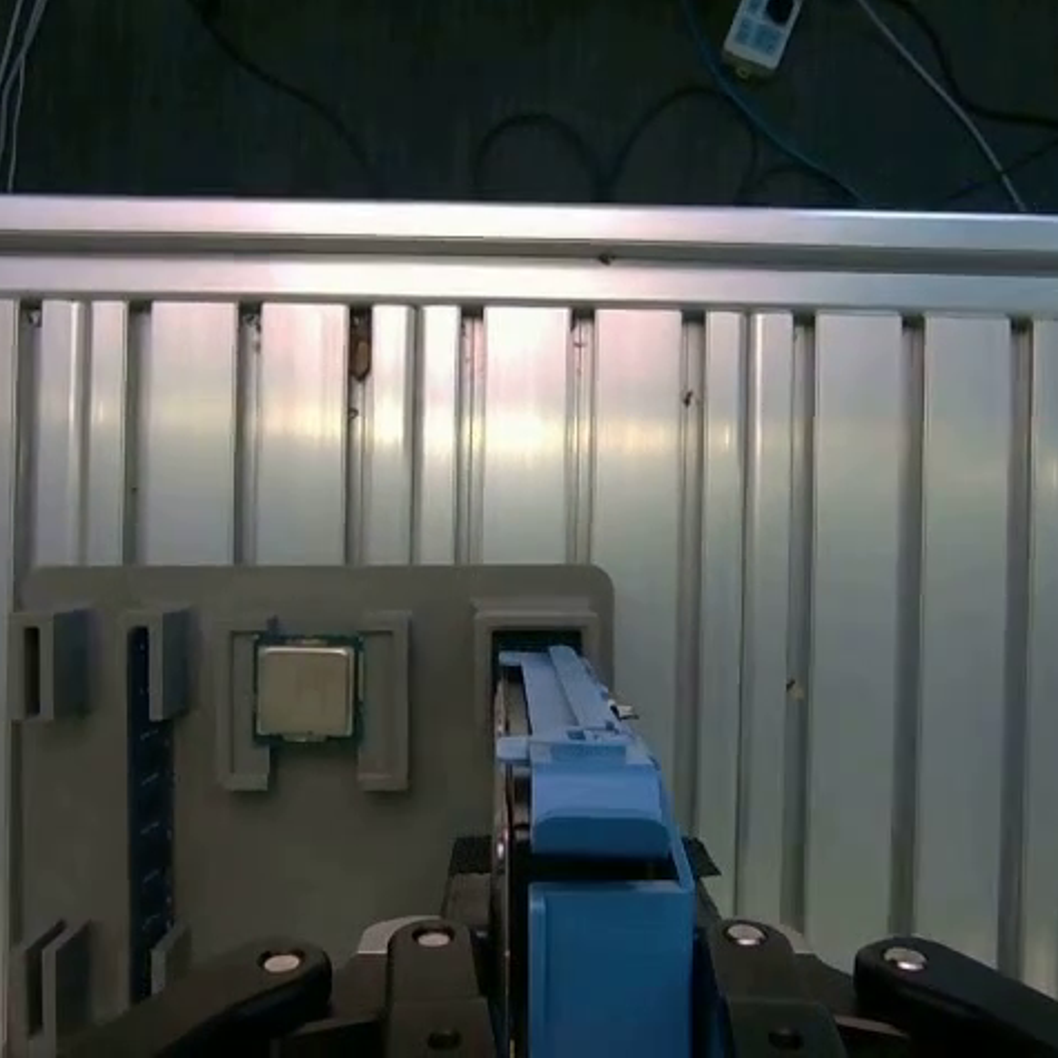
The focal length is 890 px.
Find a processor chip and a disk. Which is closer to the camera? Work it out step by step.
Processor chip: pixel (306, 689), depth ≈ 29.5 cm
Disk: pixel (584, 880), depth ≈ 11.5 cm
Depths: 11.5 < 29.5
Closer: disk
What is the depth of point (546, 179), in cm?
115.6
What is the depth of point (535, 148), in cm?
115.5
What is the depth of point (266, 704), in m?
0.296
